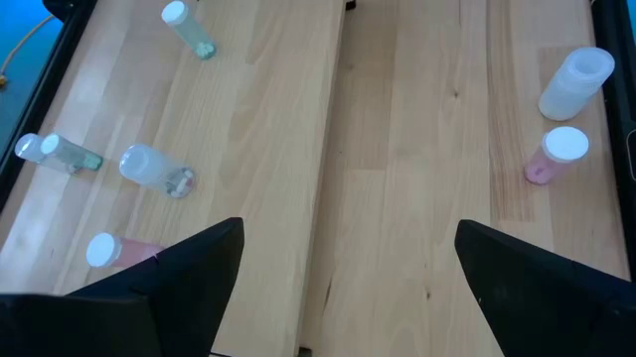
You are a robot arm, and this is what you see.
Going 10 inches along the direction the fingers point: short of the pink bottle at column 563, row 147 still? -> No.
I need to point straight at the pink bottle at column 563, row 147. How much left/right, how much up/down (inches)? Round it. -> right 7, up 0
